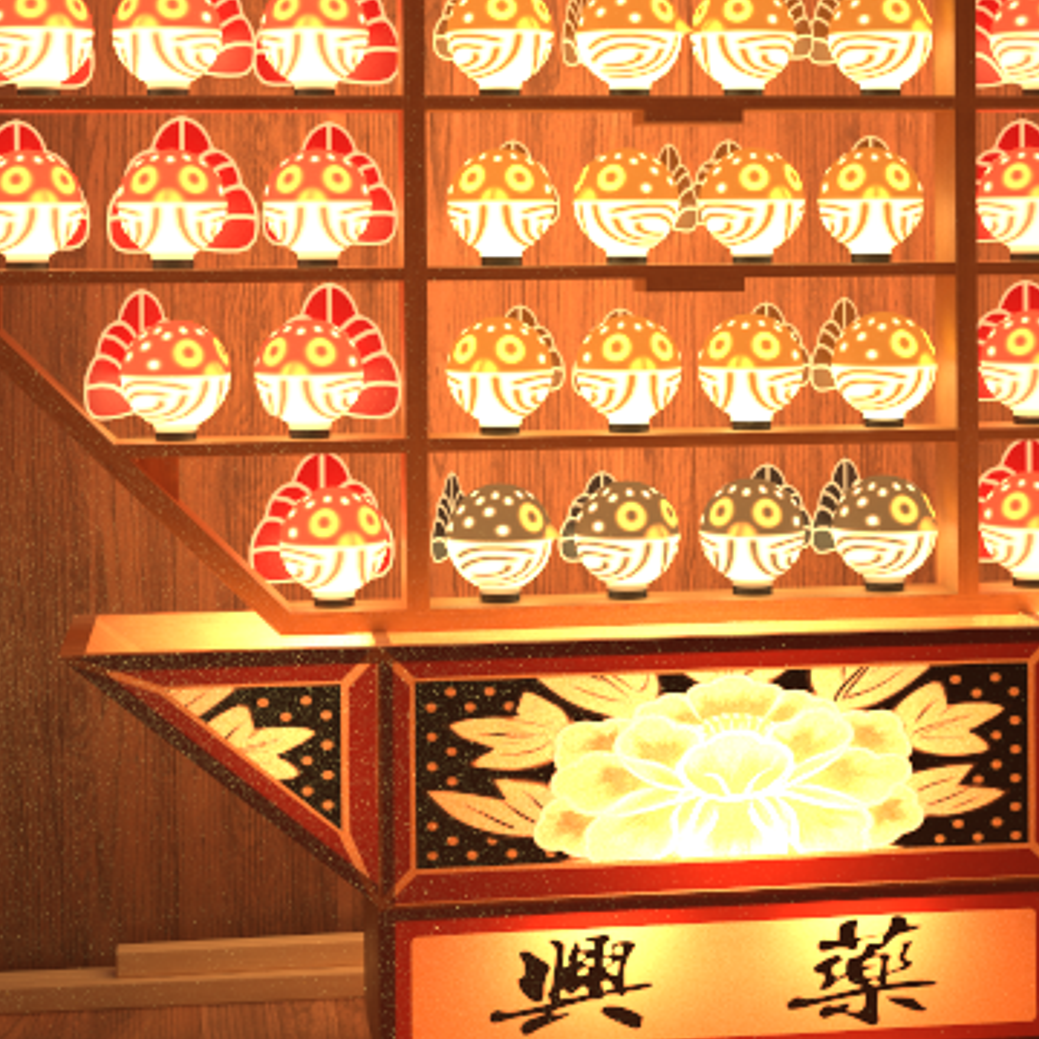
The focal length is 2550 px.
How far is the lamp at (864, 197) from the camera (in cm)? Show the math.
Opposite edges: (831, 164), (906, 239)
Physical span ≈ 14.2 cm
Apparent span = √((906 - 831)² + (239 - 164)²) = 106 px
Distance from the camera = focal length × physical span / apparent span = 2550 × 14.2 / 106 = 341.6 cm
